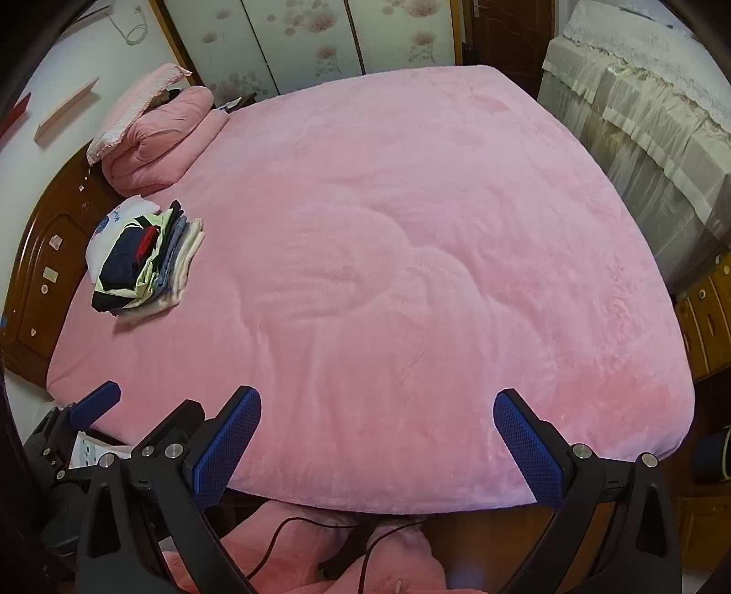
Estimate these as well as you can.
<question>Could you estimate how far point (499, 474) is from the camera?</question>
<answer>37.7 centimeters</answer>
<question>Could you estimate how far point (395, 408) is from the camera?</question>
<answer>43.7 centimeters</answer>
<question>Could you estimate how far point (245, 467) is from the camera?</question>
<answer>42.7 centimeters</answer>
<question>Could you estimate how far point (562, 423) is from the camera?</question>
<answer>38.1 centimeters</answer>
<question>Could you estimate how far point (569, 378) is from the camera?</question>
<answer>40.9 centimeters</answer>
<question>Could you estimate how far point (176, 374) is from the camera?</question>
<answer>52.5 centimeters</answer>
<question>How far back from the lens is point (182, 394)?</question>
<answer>50.1 centimeters</answer>
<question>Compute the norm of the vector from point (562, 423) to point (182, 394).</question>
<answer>76.3 centimeters</answer>
